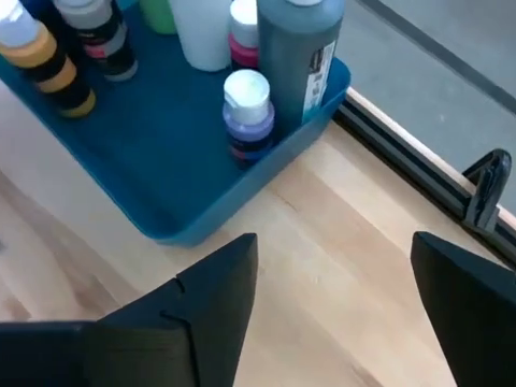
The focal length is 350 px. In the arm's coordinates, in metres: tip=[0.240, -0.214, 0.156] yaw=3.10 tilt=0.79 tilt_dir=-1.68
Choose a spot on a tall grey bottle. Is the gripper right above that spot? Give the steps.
Tall grey bottle: at (296, 54)
Where the gripper would land: (308, 307)
Error right in the image ≈ -0.015 m
Error up in the image ≈ 0.124 m
Image right, in the arm's axes = (cos(yaw), sin(yaw)) = (cos(3.10), sin(3.10)) = (-0.999, 0.042)
Image up, in the arm's axes = (-sin(yaw), cos(yaw)) = (-0.042, -0.999)
Move = error right · image right + error up · image up = -0.015 · (-0.999, 0.042) + 0.124 · (-0.042, -0.999) = (0.010, -0.125) m
Target = tip + move = (0.240, -0.214) + (0.010, -0.125) = (0.250, -0.339) m
Distance to move = √(0.010² + (-0.125)²) = 0.125 m
Lined up (within 0.02 m)? 0.125 ≥ 0.02, so no
